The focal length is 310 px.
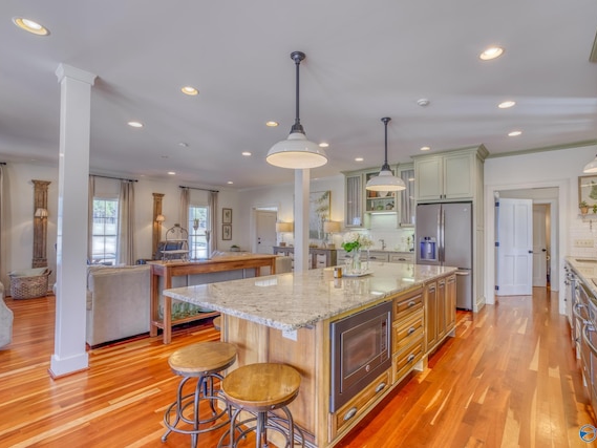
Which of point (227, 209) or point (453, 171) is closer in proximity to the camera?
point (453, 171)

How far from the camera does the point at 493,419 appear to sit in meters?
2.07

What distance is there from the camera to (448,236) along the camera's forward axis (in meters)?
4.92

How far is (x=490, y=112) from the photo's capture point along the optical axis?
3.31 meters

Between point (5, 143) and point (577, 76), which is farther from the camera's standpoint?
point (5, 143)

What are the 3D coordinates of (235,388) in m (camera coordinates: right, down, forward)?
(-0.30, 0.79, 1.49)

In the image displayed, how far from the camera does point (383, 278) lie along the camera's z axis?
106 inches

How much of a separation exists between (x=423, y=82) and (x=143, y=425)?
3408mm

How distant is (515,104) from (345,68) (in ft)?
6.34

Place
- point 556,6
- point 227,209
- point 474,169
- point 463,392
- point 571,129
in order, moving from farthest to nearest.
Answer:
point 227,209 > point 474,169 > point 571,129 > point 463,392 > point 556,6

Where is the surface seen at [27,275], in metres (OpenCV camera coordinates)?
(-5.02, 0.95, 5.88)

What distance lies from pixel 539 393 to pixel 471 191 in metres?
3.06

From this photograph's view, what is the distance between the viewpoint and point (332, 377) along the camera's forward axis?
5.47ft

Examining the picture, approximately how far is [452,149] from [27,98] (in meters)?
5.44

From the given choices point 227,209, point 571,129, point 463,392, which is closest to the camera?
point 463,392

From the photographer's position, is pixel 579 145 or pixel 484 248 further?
pixel 484 248

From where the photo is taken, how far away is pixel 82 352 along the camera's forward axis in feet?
9.20

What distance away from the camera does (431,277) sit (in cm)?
282

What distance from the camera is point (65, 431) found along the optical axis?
2.01 meters

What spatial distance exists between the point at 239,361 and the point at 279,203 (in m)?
6.78

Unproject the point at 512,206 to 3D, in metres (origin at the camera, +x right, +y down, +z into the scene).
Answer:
(4.39, -0.37, 6.14)

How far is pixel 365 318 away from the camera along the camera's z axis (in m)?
1.90

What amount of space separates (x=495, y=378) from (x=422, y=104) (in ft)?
8.76
